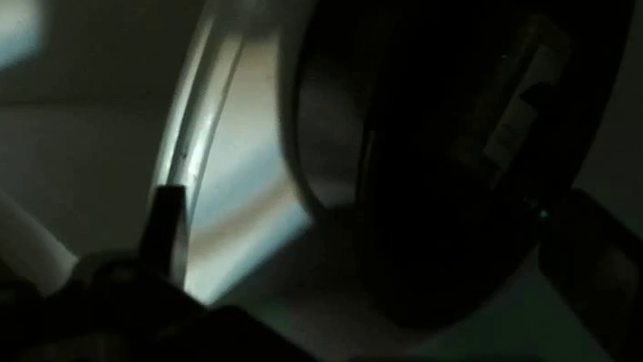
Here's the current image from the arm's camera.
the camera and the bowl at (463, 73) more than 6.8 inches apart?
yes

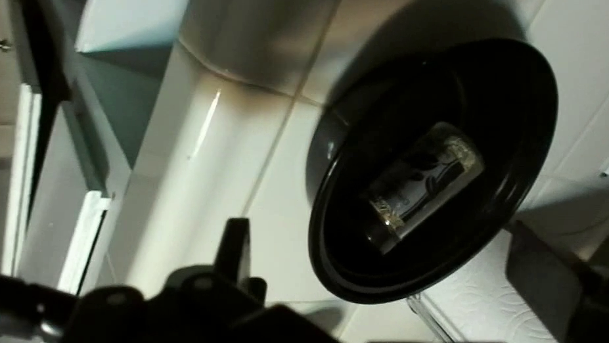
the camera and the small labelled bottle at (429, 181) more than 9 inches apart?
yes

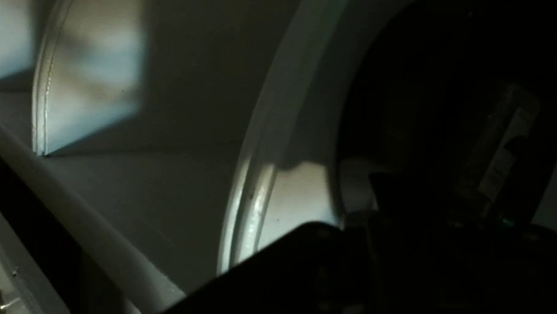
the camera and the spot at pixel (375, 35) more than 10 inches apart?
no

